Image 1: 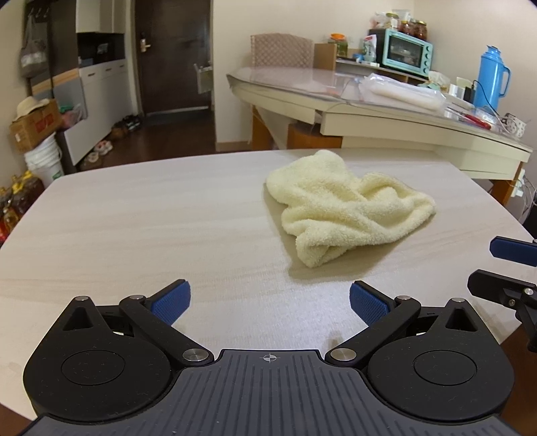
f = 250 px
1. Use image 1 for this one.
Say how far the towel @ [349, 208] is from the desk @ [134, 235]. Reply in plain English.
Measured in 3D, the distance from the towel @ [349, 208] to the desk @ [134, 235] is 0.211 meters.
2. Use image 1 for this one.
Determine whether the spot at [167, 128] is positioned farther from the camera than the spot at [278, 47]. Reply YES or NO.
YES
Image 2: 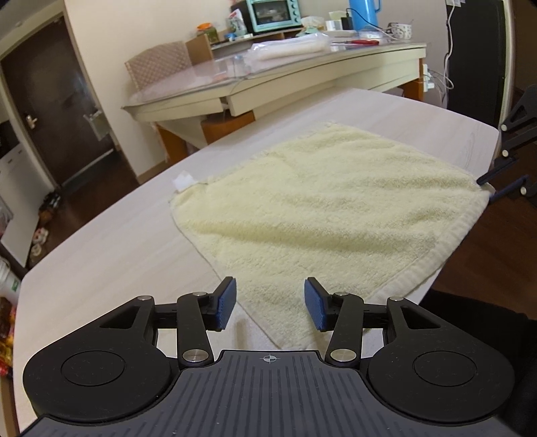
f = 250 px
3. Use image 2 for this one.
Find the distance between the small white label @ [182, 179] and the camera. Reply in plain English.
The scene depth at the small white label @ [182, 179] is 0.347 meters.
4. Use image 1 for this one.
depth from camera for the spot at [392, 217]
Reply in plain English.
The spot at [392, 217] appears at a camera distance of 0.234 meters.
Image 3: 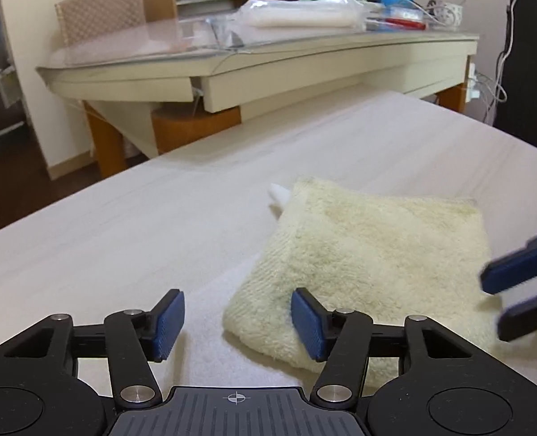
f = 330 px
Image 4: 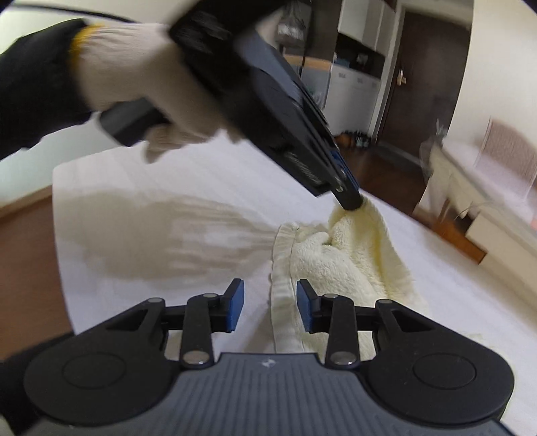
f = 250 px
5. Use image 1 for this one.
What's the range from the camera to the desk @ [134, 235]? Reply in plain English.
The range from the camera to the desk @ [134, 235] is 0.234 meters.
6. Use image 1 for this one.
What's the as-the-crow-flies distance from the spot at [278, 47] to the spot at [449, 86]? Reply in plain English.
The spot at [278, 47] and the spot at [449, 86] are 1.086 meters apart.
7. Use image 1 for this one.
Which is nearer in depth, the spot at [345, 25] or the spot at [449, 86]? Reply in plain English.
Of the spot at [345, 25] and the spot at [449, 86], the camera is closer to the spot at [449, 86].
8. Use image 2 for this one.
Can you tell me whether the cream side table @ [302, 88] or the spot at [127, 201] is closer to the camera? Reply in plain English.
Between the cream side table @ [302, 88] and the spot at [127, 201], the one closer to the camera is the spot at [127, 201].
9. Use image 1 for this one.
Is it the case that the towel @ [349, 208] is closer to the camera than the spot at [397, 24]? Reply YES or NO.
YES
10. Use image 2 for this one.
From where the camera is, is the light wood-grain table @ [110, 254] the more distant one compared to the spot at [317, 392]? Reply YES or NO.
YES
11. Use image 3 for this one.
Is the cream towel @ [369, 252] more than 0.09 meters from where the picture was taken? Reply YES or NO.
YES
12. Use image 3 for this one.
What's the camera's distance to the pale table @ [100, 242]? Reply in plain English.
The pale table @ [100, 242] is at a depth of 0.222 meters.
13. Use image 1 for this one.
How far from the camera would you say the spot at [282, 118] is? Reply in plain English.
The camera is separated from the spot at [282, 118] by 0.499 meters.
